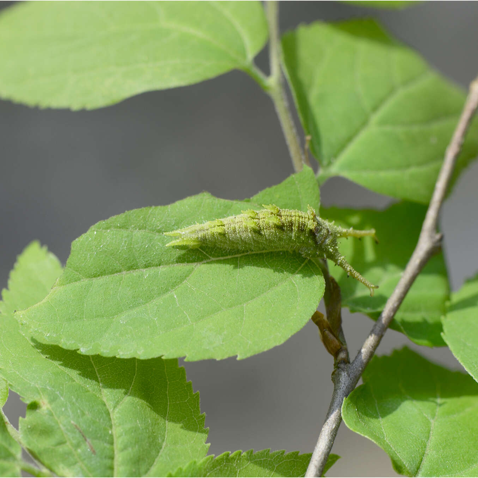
depth at the point at (12,329):
86 mm
depth at the green leaf at (179,287):
88 mm
depth at the point at (412,305):
109 mm
depth at the point at (413,312):
108 mm
depth at the point at (28,272):
95 mm
